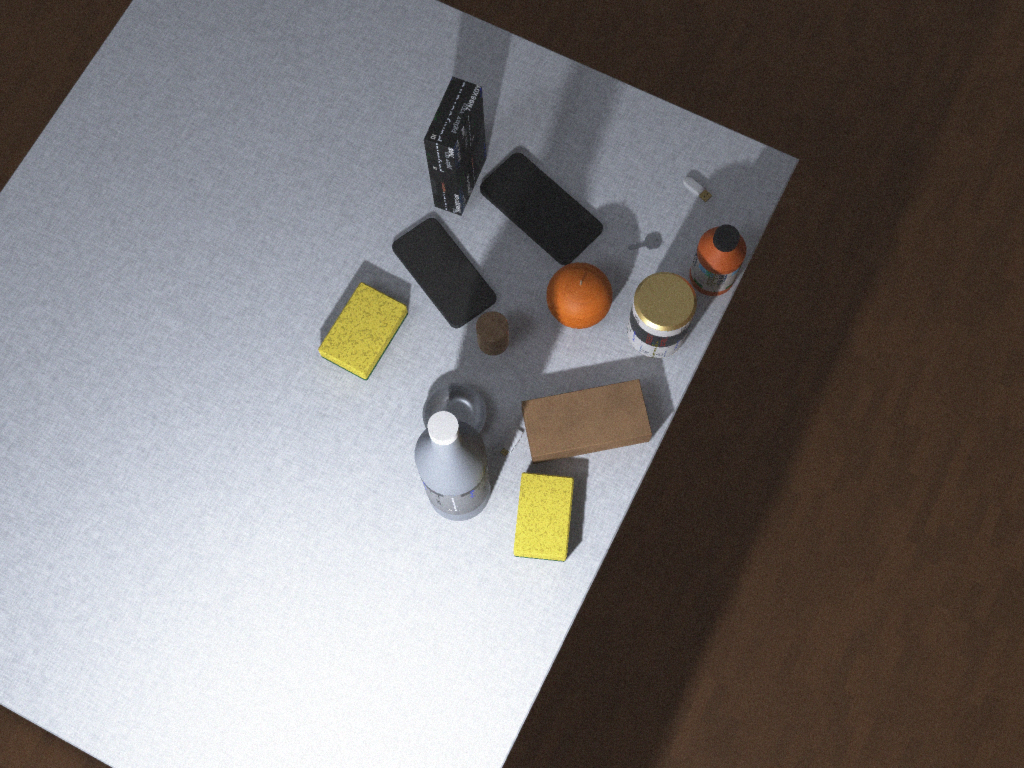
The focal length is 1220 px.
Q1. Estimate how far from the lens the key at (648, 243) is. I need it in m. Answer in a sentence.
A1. It's roughly 1.57 m from the lens.

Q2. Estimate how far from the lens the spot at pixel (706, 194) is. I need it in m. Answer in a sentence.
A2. It's roughly 1.58 m from the lens.

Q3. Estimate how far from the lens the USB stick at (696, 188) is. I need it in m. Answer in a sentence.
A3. It's roughly 1.58 m from the lens.

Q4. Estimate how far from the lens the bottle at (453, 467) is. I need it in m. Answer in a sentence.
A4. It's roughly 1.26 m from the lens.

